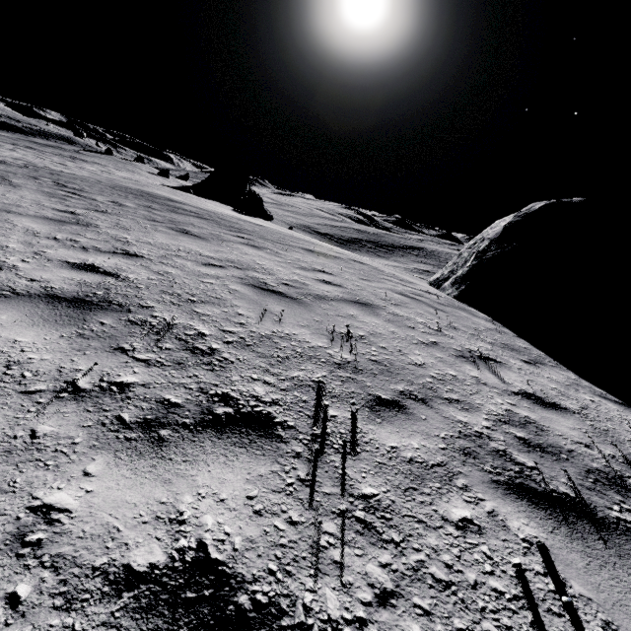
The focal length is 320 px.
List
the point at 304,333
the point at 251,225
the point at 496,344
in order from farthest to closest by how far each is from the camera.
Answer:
the point at 251,225 > the point at 496,344 > the point at 304,333

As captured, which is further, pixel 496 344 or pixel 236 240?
pixel 236 240

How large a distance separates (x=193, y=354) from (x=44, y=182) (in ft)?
38.9

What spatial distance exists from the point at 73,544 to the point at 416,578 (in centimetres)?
145

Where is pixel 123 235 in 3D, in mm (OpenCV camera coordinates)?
(-3728, -1562, 6133)

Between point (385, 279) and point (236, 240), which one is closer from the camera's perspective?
point (236, 240)

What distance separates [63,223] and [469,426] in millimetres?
7285

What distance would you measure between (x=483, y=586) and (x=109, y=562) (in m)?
1.64

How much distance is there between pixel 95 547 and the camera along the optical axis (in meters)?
1.22

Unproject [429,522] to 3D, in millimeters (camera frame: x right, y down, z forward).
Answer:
(637, 1155, 1765)

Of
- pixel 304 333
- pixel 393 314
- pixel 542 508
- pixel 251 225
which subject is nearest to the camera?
pixel 542 508

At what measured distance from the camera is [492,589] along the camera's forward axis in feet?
4.91

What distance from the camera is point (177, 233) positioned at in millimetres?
7652

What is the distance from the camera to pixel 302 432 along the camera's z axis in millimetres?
2191

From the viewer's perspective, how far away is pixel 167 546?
1.29 metres

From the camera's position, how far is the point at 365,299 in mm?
6133

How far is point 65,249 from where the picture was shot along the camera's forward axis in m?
4.44

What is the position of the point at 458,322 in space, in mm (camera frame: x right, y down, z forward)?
(3096, 160, 6809)

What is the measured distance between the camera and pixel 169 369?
97.3 inches

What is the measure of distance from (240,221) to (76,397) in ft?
43.2

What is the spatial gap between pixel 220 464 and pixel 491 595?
4.77 feet

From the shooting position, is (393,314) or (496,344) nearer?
(393,314)

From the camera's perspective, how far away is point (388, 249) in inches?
2606
